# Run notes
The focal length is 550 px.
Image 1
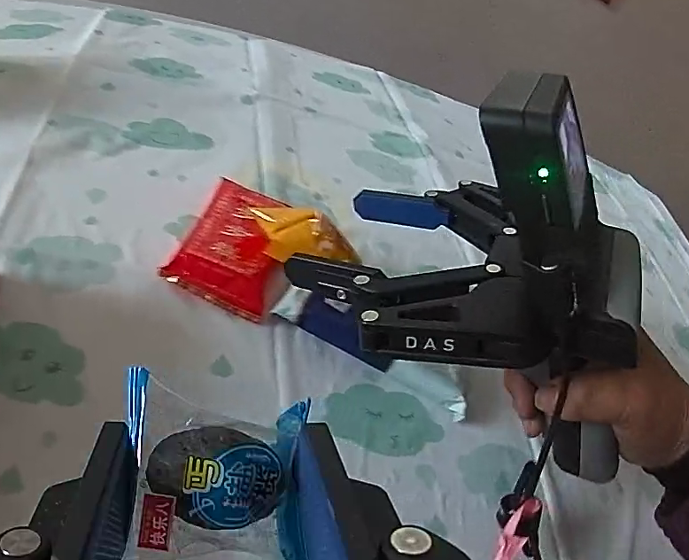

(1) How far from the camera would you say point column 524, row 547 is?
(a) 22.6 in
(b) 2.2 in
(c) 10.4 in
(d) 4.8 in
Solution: c
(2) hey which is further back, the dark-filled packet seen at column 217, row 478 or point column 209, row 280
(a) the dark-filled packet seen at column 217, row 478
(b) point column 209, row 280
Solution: b
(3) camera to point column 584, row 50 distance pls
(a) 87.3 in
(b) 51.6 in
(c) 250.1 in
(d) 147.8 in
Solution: b
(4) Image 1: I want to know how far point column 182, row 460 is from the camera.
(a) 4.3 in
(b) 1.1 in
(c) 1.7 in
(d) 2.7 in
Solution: a
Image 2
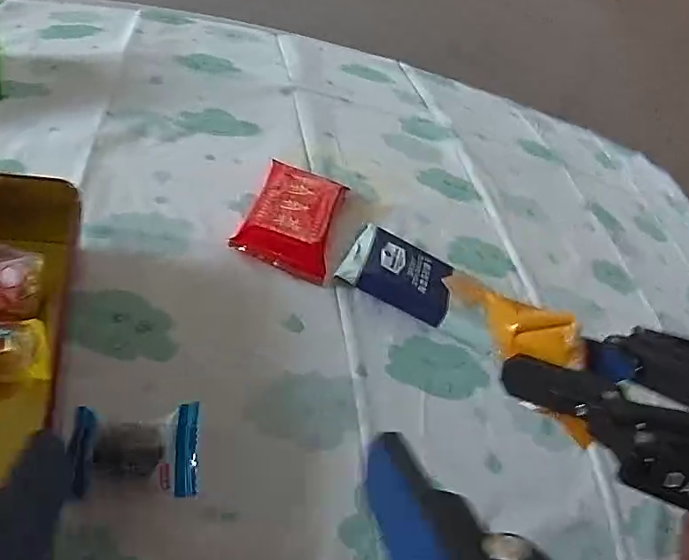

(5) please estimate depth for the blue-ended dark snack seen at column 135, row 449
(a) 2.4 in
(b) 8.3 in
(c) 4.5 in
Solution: b
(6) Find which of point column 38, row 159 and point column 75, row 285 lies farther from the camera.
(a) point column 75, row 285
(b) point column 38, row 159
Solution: b
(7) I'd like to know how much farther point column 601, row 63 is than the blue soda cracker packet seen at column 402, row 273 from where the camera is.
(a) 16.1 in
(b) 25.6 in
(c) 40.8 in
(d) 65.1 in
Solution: c
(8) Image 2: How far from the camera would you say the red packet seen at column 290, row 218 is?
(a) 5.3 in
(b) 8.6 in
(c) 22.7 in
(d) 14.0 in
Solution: d
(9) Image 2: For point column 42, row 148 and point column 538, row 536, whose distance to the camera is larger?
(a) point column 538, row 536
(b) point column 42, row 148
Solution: b
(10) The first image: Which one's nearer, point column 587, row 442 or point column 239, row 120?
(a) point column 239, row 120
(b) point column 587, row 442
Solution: b
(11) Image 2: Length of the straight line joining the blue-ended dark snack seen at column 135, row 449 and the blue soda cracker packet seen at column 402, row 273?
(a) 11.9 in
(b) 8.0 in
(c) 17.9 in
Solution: b
